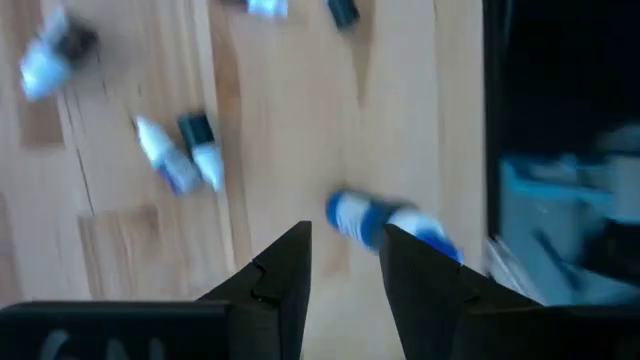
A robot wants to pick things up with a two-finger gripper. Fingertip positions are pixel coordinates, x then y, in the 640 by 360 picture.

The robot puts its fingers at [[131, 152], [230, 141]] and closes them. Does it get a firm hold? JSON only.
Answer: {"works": true}

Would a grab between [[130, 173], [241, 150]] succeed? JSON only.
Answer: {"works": true}

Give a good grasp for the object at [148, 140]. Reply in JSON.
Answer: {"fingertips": [[174, 99], [196, 204]]}

